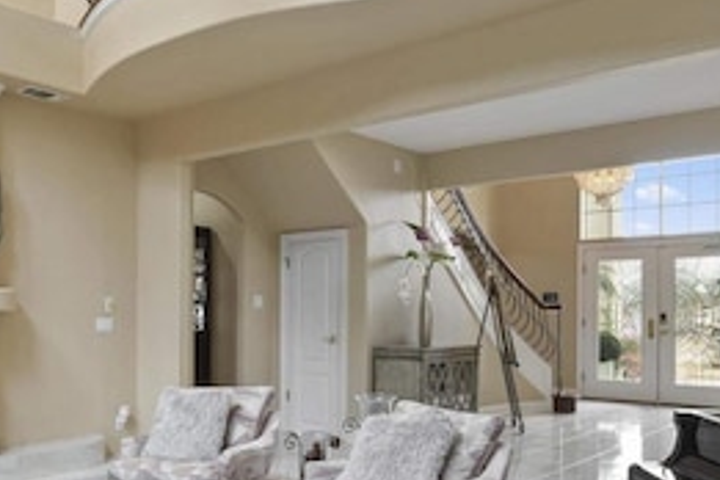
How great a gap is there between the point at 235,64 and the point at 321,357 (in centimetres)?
330

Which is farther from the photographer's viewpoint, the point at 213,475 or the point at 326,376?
the point at 326,376

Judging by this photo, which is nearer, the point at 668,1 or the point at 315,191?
the point at 668,1

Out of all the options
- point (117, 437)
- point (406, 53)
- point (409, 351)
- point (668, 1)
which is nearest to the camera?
point (668, 1)

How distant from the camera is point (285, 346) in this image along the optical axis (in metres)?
7.44

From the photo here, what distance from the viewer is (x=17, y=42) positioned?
4802mm

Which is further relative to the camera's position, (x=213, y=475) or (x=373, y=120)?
(x=373, y=120)

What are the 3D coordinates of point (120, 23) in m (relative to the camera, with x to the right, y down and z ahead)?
(-1.54, -1.36, 4.62)

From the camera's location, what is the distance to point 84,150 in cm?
567

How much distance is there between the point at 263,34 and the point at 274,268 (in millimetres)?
3619

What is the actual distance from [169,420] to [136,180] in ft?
7.99

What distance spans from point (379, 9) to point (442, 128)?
2933 mm

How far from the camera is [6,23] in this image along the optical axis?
4.75m

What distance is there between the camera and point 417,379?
6.87 m

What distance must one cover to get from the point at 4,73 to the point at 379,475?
355 cm

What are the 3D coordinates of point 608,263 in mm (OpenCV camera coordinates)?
(3137, 351, 10191)

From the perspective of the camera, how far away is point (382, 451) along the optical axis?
141 inches

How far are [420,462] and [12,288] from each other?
128 inches

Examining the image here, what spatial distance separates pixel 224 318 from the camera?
7.97m

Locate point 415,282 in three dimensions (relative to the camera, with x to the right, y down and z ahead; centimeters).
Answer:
(49, 45, 753)

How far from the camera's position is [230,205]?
7.36m

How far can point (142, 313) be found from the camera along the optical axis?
595cm

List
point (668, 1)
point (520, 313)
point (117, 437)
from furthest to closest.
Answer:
point (520, 313) > point (117, 437) > point (668, 1)
